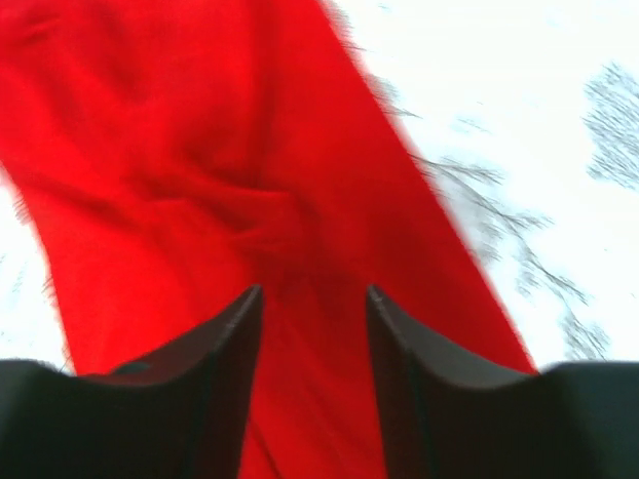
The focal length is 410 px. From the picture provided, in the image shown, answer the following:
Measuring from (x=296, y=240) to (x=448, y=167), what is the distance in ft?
0.23

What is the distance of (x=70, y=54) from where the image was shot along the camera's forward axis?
0.22m

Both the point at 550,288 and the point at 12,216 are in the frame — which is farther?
the point at 12,216

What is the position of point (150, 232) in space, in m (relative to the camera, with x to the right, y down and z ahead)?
(-0.083, -0.004, 0.198)

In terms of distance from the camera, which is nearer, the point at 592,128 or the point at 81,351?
the point at 592,128

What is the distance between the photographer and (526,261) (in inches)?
6.23

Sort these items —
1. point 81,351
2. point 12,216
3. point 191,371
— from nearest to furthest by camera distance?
1. point 191,371
2. point 81,351
3. point 12,216

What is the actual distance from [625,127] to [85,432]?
7.24 inches

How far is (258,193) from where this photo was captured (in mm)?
180

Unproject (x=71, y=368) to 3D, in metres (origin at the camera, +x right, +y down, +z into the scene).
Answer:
(-0.142, 0.074, 0.228)

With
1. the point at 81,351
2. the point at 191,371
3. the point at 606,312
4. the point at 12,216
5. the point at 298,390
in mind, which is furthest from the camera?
the point at 12,216

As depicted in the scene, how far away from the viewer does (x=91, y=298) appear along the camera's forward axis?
0.22 m

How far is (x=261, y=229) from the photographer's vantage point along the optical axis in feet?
0.59

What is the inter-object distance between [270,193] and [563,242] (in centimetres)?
12.0

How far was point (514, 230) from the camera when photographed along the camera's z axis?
15.9 cm

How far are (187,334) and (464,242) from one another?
0.376ft

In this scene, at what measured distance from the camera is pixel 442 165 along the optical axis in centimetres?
16.7

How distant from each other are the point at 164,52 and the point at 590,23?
7.24 inches

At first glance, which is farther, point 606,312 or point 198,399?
point 606,312

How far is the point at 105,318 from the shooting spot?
21.4cm

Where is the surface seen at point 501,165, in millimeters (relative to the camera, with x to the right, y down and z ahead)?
(73, -29, 160)

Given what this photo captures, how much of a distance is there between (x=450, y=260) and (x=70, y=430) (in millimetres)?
141

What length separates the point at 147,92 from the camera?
19.8cm
